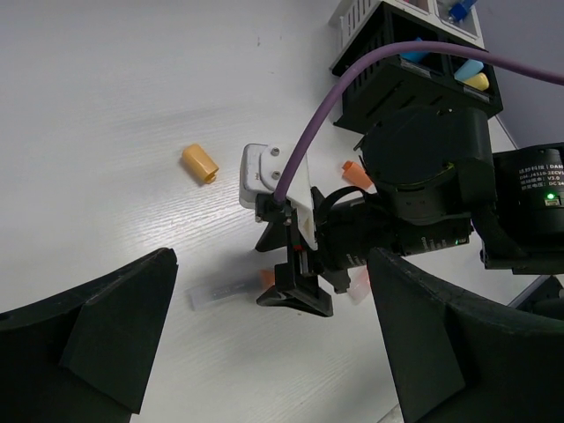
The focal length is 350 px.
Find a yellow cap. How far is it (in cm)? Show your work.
Pixel: (195, 156)
Edges: (186, 148), (215, 179)
Size in pixels = sqrt((215 - 186)^2 + (179 - 148)^2) = 42 px
Actual size ≈ 4.6 cm
Distance = focal length * actual size / size in pixels = 350 * 4.6 / 42 = 38.3 cm
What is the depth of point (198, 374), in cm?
31.8
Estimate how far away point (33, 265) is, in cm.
29.7
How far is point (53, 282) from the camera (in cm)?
29.8
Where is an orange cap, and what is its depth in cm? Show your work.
Pixel: (353, 174)
Edges: (344, 164), (368, 187)
Size in pixels = sqrt((368 - 344)^2 + (187 - 164)^2) = 33 px
Actual size ≈ 4.5 cm
Distance = focal length * actual size / size in pixels = 350 * 4.5 / 33 = 47.7 cm
